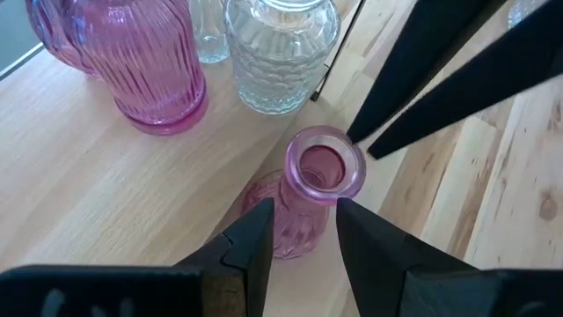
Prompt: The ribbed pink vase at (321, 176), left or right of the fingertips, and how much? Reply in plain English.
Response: To line the gripper up with the ribbed pink vase at (321, 176), it needs to move 0.6 centimeters right.

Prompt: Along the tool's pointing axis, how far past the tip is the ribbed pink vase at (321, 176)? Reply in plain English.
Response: Along the tool axis, the ribbed pink vase at (321, 176) sits beyond the tool tip by 1.5 centimeters.

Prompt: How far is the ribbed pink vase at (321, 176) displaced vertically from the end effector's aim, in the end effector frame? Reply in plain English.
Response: Relative to where the jaws point in the wrist view, the ribbed pink vase at (321, 176) is 0.8 centimeters up.

